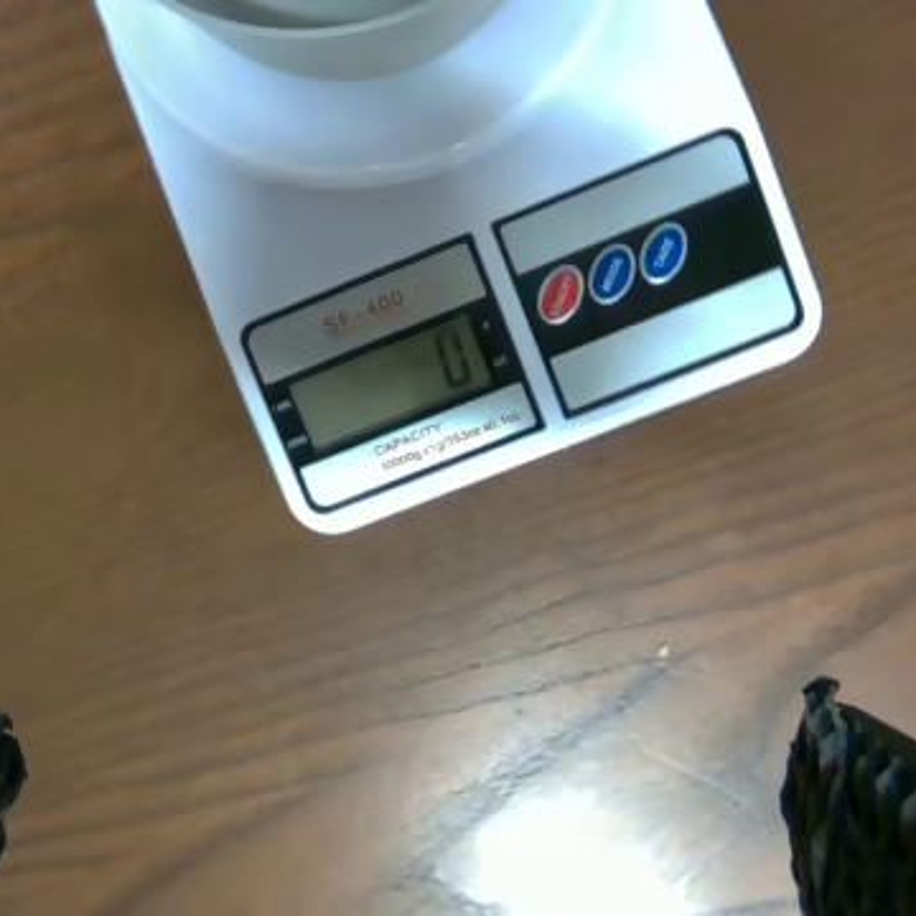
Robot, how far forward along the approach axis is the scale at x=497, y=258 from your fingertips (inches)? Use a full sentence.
Only counting the approach direction, the scale at x=497, y=258 is forward of the fingertip plane by 5.9 inches.
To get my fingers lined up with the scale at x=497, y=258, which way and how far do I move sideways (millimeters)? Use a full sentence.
Lining my fingers up with the scale at x=497, y=258 takes a sideways move of 25 millimeters right.
